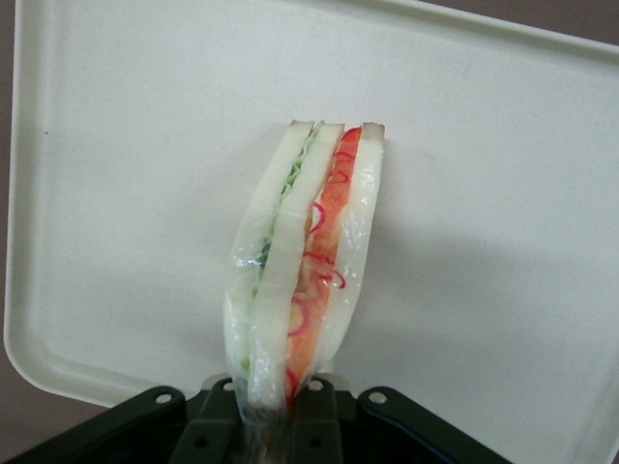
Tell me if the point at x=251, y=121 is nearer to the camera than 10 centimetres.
No
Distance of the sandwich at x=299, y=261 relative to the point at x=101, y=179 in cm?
Estimated: 15.8 centimetres.
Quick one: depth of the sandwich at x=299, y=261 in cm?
The depth is 12.6 centimetres.
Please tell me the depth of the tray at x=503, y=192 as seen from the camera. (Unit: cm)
About 20.3 centimetres.
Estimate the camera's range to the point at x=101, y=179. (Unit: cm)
Somewhere near 22.0 centimetres.
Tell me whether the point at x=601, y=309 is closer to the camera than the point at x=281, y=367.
No
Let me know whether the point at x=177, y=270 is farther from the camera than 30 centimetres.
No
